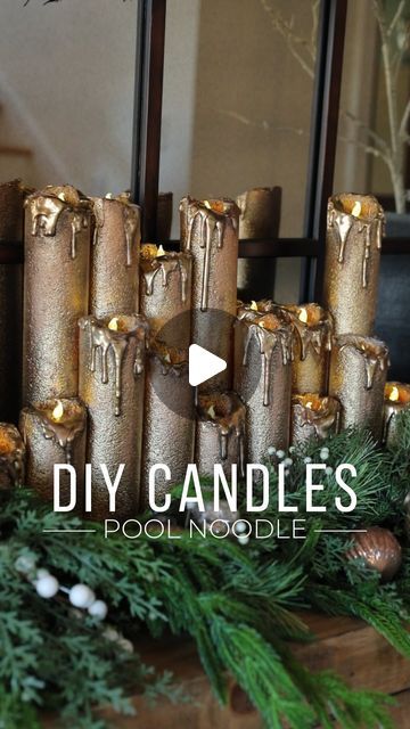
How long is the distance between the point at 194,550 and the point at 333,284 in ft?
1.21

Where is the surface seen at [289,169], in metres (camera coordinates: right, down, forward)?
(0.09, -0.21, 1.16)

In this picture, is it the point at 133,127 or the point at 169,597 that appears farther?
the point at 133,127

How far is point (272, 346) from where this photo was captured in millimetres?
993

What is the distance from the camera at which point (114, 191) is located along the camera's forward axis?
1011mm

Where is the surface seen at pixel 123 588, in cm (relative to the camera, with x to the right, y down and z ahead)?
(-6, 17, 79)

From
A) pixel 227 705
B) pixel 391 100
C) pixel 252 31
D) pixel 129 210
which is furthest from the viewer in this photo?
pixel 391 100

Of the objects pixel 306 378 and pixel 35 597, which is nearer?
pixel 35 597

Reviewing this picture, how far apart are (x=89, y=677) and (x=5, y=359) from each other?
37 cm

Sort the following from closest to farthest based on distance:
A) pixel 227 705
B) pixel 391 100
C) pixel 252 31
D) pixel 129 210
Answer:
pixel 227 705 → pixel 129 210 → pixel 252 31 → pixel 391 100

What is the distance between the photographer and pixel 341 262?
108 centimetres

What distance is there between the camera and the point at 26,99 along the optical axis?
3.08ft

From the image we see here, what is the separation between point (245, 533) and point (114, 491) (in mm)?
123

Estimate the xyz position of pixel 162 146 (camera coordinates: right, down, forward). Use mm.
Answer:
(-42, -214, 1030)

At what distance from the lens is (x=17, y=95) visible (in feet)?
3.06

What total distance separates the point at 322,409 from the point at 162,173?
0.29 m

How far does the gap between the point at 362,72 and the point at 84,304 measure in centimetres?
56

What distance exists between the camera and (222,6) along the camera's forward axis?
106cm

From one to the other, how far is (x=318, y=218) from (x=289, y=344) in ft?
0.72

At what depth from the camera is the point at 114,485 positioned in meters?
0.94

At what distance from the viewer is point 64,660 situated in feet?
2.39

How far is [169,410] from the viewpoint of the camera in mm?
960

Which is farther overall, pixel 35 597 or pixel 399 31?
pixel 399 31
